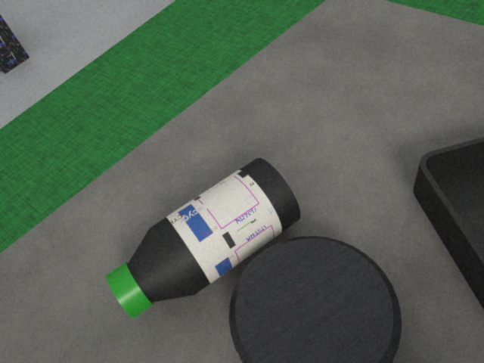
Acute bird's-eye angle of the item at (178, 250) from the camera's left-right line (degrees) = 35
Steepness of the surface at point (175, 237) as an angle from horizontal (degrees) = 10
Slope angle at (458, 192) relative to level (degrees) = 0
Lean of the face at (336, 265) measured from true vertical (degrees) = 90
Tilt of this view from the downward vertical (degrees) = 40
